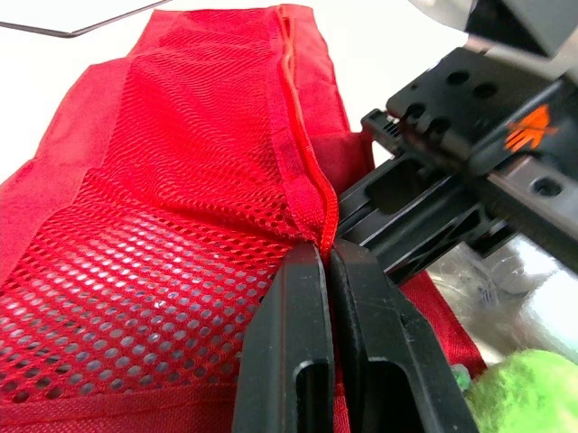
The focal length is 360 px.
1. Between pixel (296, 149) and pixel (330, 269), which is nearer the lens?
pixel (330, 269)
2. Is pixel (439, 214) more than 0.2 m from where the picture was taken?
nope
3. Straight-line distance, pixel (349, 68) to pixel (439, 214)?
roughly 0.18 m
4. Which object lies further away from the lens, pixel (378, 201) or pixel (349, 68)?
pixel (349, 68)
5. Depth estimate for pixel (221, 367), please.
roughly 0.09 m
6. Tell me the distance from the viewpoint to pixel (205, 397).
roughly 0.08 m
